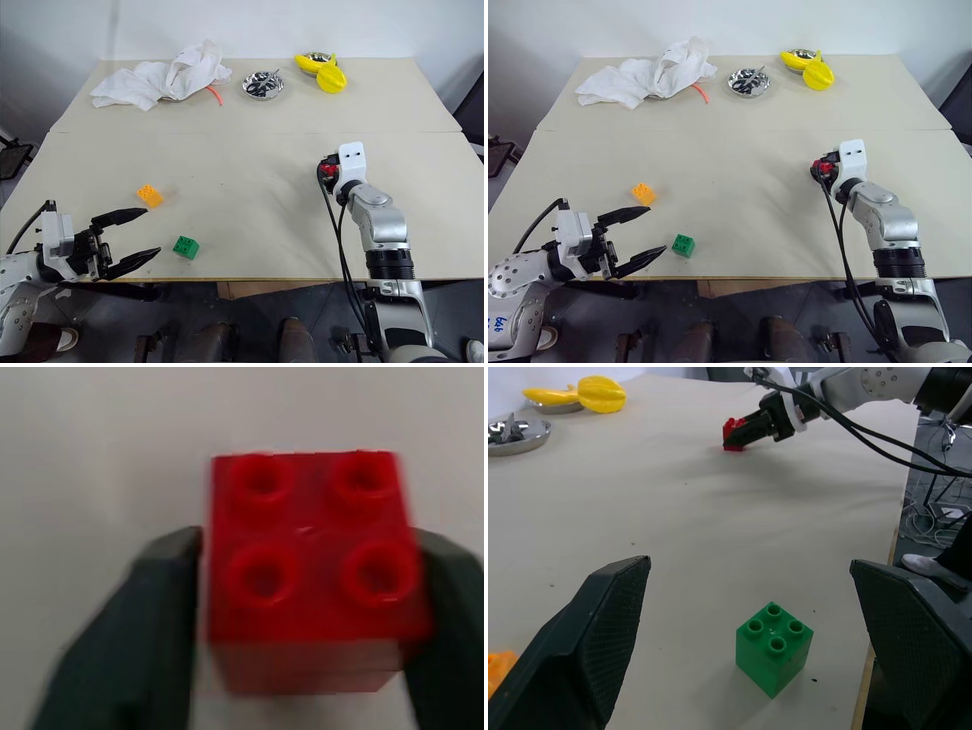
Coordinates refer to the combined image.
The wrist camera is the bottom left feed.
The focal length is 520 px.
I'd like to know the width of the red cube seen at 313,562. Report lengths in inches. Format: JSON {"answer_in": 1.2}
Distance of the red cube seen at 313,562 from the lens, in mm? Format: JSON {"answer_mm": 78}
